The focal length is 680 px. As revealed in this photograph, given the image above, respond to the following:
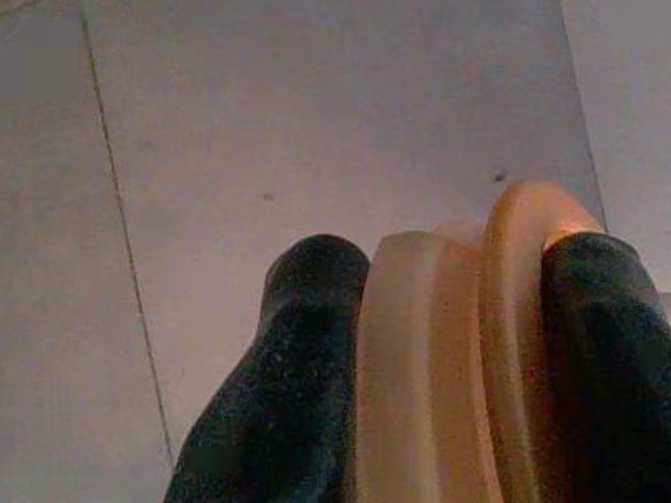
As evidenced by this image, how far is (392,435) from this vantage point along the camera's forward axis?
2.70 inches

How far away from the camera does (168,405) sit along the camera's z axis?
64.5cm

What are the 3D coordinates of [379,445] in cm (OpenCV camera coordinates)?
(0.5, 2.0, 6.9)

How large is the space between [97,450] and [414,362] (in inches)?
24.84

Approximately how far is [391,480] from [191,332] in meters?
0.60

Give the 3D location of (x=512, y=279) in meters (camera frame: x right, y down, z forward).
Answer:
(0.021, 0.003, 0.079)

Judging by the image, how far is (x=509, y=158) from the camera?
680mm

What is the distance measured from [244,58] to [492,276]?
618mm

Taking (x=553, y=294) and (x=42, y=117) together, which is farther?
(x=42, y=117)

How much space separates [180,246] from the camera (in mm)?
650

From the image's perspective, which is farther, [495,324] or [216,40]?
[216,40]

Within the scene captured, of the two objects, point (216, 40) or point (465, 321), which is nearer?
point (465, 321)

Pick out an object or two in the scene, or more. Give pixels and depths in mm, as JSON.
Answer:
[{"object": "round tan plastic lidded container", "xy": [464, 400], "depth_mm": 70}]

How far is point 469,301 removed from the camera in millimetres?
79

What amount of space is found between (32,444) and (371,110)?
43.4 centimetres

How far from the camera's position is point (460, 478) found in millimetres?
65

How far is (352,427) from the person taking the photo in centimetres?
6.9

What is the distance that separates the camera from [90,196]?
64.3 cm
